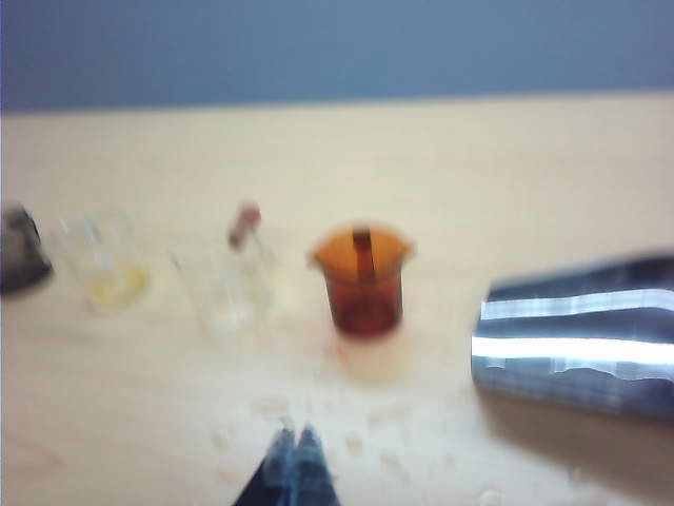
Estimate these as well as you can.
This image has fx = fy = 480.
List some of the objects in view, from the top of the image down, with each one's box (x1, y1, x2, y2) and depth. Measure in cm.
black plastic object: [0, 206, 53, 294]; 40.1 cm
glass with yellow liquid: [54, 212, 150, 313]; 44.5 cm
amber glass beaker: [313, 226, 411, 336]; 32.2 cm
clear glass beaker: [170, 242, 272, 334]; 37.6 cm
black plastic object: [472, 256, 674, 420]; 28.3 cm

